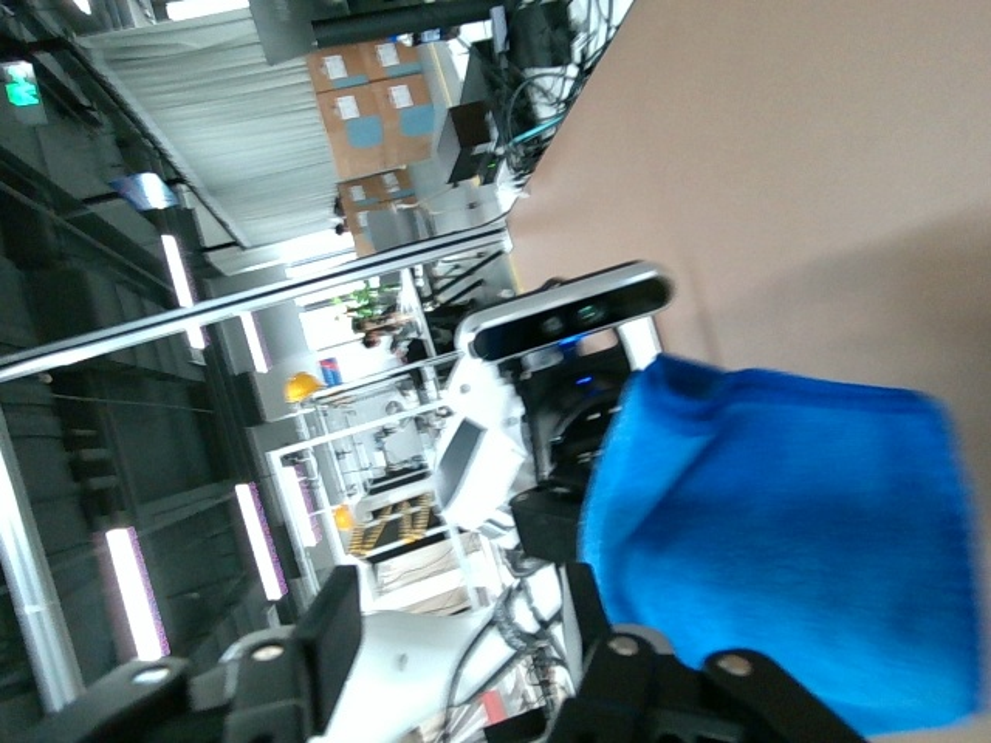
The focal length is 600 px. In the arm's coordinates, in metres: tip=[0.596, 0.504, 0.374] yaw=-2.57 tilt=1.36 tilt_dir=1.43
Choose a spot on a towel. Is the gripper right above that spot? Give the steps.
Towel: pixel (774, 544)
Where the gripper would land: (928, 427)
Offset right in the picture ≈ 0.014 m (as if seen from straight overhead; perspective puts the point's pixel left of the landing spot)
Offset up in the picture ≈ -0.019 m
Picture right, in the arm's axes = (cos(yaw), sin(yaw)) = (cos(-2.57), sin(-2.57)) = (-0.841, -0.541)
Picture up, in the arm's axes = (-sin(yaw), cos(yaw)) = (0.541, -0.841)
Move = offset right × picture right + offset up × picture up = 0.014 × (-0.841, -0.541) + (-0.019) × (0.541, -0.841) = (-0.022, 0.008) m
New position = tip + move = (0.596, 0.504) + (-0.022, 0.008) = (0.574, 0.512) m
Distance to move = √((-0.022)² + 0.008²) = 0.023 m
Lined up (within 0.02 m)? 0.023 ≥ 0.02, so no
